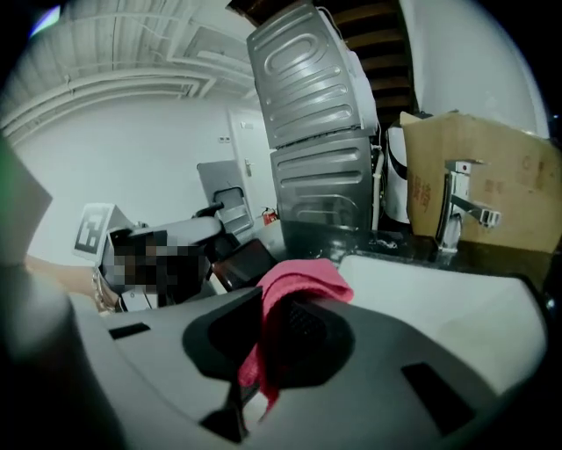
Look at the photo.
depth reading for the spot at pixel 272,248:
326mm
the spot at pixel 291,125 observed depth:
549mm
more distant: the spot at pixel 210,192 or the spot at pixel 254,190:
The spot at pixel 254,190
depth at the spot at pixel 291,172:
661mm
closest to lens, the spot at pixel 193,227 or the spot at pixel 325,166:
The spot at pixel 193,227
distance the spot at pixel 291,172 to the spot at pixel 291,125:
236mm
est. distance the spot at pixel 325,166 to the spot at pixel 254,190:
2032mm
